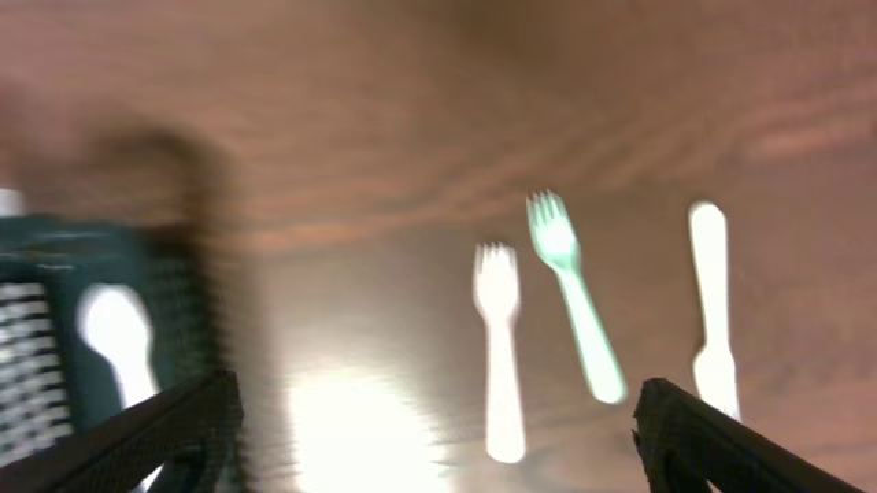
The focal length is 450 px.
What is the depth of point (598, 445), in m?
0.330
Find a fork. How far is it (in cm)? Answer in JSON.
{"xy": [552, 233], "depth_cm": 31.9}
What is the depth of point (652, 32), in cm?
31.2
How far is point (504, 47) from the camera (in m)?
0.311
